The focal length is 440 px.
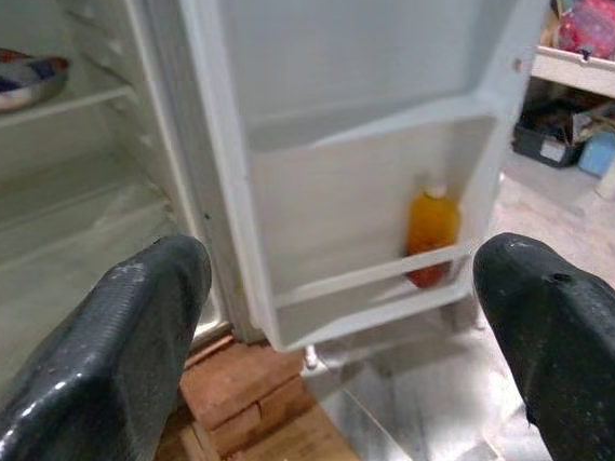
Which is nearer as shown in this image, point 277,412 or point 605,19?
point 277,412

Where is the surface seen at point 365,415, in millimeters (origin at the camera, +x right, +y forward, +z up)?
(121, 897, -384)

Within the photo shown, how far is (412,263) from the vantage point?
68.9 centimetres

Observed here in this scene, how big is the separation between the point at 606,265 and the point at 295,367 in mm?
948

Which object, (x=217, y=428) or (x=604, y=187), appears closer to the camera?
(x=217, y=428)

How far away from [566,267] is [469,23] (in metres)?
0.551

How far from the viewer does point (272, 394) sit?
81.7 centimetres

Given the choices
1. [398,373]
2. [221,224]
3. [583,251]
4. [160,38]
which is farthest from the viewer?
[583,251]

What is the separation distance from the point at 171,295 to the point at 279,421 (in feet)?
2.878

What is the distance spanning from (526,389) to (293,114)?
488 mm

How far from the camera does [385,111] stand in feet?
1.785

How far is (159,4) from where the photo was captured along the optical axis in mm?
445

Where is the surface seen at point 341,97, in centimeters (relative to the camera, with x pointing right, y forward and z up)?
(4.1, 54.0, 16.3)

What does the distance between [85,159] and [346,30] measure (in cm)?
59.9

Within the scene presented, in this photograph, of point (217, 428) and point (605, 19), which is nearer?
point (217, 428)

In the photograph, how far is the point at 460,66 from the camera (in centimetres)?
56.8

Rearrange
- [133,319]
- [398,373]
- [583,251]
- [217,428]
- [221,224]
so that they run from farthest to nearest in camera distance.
[583,251] > [398,373] > [217,428] > [221,224] > [133,319]

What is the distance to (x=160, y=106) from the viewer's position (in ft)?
1.625

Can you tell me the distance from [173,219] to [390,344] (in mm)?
586

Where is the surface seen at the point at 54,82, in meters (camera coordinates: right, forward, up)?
(-0.325, 0.568, 0.190)

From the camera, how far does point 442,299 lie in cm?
76.9

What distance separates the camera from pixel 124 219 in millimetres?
695

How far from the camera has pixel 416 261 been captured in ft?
2.257
